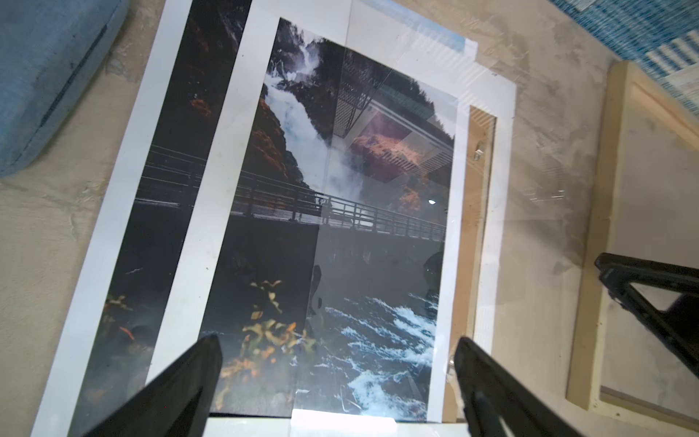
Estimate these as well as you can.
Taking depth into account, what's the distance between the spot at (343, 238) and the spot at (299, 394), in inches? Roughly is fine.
~5 inches
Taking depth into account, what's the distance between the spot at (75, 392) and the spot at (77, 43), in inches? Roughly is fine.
~8 inches
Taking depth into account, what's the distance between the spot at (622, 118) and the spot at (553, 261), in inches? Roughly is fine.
~8 inches
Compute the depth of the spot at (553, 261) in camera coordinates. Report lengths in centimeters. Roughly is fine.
The depth is 29 centimeters.
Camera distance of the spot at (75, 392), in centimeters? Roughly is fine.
Somewhere near 15 centimeters.
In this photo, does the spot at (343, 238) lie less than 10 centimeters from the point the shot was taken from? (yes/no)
no
